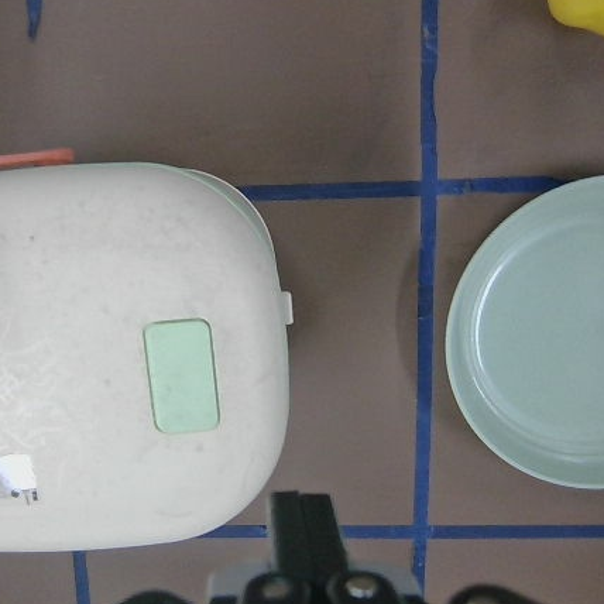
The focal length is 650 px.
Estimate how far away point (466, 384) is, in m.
0.418
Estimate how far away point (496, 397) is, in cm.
42.4
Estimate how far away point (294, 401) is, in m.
0.446
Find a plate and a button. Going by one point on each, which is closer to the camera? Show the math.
Plate: at (573, 330), depth ≈ 41.8 cm
Button: at (178, 345), depth ≈ 24.9 cm
Compare the depths: 24.9 < 41.8
Closer: button
